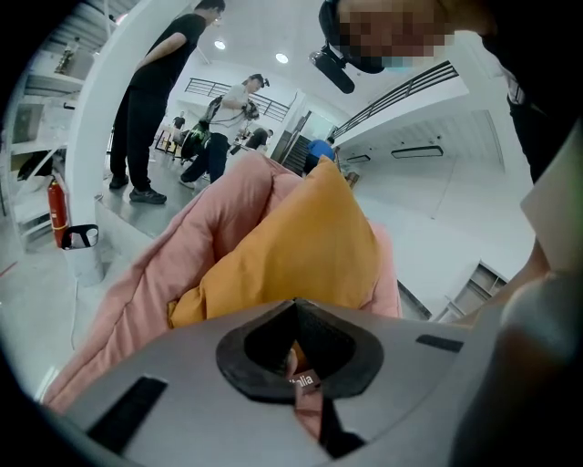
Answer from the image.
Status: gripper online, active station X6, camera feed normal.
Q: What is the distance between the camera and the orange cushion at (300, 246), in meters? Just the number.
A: 0.22
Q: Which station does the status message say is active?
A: The active station is X6.
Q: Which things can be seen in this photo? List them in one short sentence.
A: There are several people, a yellow-orange cushion, pink padded fabric, a fire extinguisher, a white bucket and some shelves.
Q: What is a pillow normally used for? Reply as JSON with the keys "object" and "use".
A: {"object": "pillow", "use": "supporting the head or body while resting"}
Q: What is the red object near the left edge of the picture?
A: It is a fire extinguisher.
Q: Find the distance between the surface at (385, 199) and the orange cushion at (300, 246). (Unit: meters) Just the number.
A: 3.56
